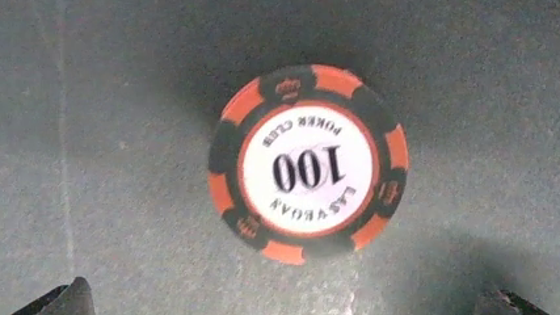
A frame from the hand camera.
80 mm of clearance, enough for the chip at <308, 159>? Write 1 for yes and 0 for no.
1
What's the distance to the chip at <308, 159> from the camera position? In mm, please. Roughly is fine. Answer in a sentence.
The chip at <308, 159> appears at a camera distance of 97 mm.
